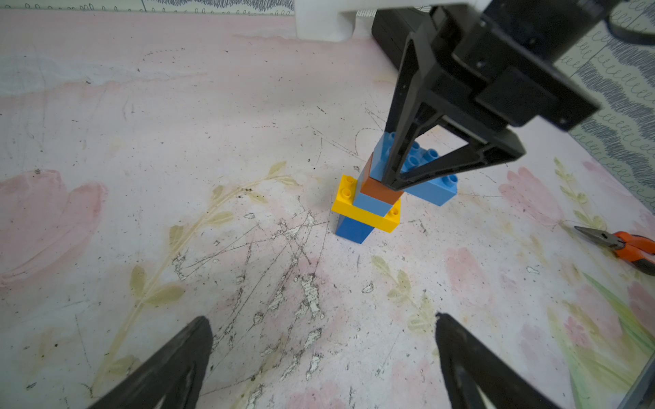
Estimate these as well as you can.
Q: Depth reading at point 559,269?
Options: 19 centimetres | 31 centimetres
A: 31 centimetres
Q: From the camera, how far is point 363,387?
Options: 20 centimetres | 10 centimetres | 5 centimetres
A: 20 centimetres
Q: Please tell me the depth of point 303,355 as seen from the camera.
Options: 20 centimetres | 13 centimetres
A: 20 centimetres
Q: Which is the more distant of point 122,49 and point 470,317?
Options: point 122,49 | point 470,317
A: point 122,49
